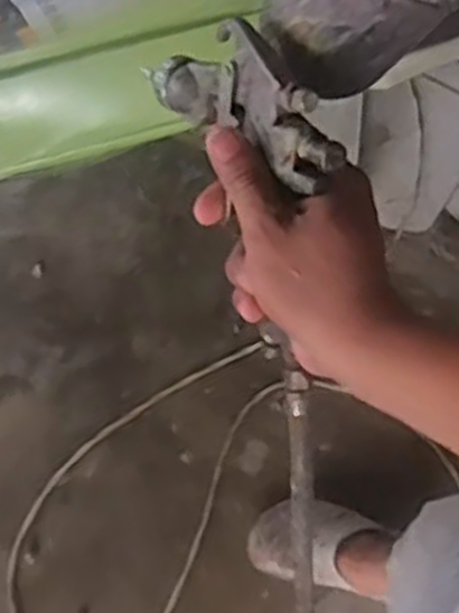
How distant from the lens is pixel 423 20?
398 mm

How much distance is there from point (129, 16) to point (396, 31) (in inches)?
10.20

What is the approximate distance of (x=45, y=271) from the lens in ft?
4.810

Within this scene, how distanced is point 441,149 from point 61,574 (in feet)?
3.035

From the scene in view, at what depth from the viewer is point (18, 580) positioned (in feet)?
4.497

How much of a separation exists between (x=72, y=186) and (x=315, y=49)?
1.017m

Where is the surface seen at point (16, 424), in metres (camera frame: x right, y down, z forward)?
(-0.334, 0.183, 1.448)

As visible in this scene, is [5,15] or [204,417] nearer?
[5,15]

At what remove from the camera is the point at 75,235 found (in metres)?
1.431

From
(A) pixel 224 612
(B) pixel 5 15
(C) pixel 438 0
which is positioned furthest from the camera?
(A) pixel 224 612

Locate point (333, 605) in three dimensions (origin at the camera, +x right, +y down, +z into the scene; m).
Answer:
(0.150, 0.427, 1.301)

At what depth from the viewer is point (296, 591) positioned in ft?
4.346

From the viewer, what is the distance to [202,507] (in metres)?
1.374

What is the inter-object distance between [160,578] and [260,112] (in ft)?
3.528

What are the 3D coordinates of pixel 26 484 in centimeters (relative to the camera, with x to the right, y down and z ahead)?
(-31.3, 27.4, 143.2)

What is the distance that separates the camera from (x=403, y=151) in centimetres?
150.2

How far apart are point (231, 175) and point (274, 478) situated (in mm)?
1017

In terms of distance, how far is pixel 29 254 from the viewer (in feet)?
4.772

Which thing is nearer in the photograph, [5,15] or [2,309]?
[5,15]

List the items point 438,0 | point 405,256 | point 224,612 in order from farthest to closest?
point 405,256, point 224,612, point 438,0

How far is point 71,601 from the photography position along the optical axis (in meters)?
1.372

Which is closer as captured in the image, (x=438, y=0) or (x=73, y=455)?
(x=438, y=0)

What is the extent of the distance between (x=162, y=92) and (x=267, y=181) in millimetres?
99
